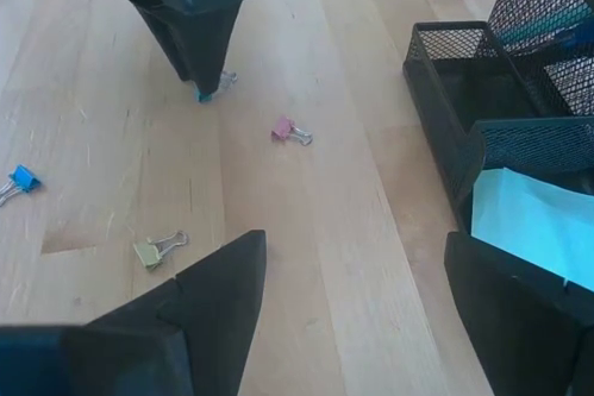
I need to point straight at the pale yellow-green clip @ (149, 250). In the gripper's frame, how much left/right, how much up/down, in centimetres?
Left by 10.1 cm / down by 4.2 cm.
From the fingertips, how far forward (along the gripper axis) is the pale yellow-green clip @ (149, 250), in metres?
0.079 m.
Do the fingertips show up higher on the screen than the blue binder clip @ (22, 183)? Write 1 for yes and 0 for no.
0.
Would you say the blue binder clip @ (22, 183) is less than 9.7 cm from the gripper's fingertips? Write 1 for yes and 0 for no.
0
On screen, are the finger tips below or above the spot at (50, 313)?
Above.
